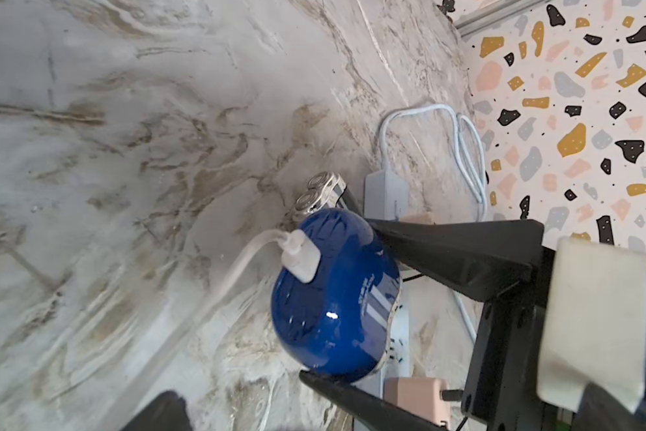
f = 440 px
Does the end effector have to travel left to line up with the white plug @ (303,259)? Return a boolean.
true
How far is the white plug @ (303,259) beyond where the jaws currently end, along the gripper axis in m?
about 0.06 metres
